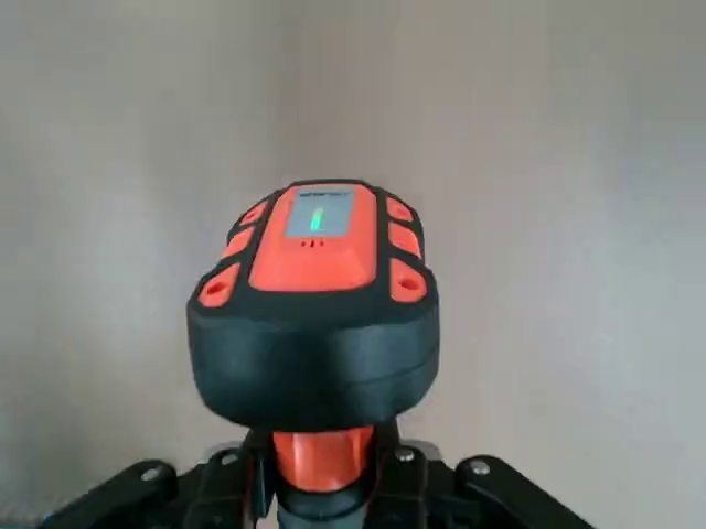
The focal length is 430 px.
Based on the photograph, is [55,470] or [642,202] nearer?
[642,202]

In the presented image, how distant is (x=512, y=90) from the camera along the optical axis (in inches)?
13.29

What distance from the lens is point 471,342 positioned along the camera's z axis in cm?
39.5

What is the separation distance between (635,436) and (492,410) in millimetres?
134

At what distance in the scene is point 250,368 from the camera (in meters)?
0.10

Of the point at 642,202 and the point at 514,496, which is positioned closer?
the point at 514,496

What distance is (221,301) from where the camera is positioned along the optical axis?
104 mm

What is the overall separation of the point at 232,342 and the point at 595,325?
37.1 cm

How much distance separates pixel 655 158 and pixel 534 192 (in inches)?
3.73

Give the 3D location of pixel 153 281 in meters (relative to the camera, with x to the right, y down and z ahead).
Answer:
(-0.198, 0.015, 0.421)

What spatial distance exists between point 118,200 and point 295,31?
0.23 meters

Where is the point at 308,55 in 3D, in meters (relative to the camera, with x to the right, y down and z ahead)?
(-0.038, -0.174, 0.350)

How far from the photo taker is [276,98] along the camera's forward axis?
0.36m

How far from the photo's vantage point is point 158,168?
15.40 inches

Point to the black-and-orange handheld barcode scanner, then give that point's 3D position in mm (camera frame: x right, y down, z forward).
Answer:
(316, 332), at (-8, 14, 93)

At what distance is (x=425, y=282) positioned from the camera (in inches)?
4.45

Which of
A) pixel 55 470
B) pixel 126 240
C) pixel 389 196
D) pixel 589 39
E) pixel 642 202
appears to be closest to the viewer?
pixel 389 196

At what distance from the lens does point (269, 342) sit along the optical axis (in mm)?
94
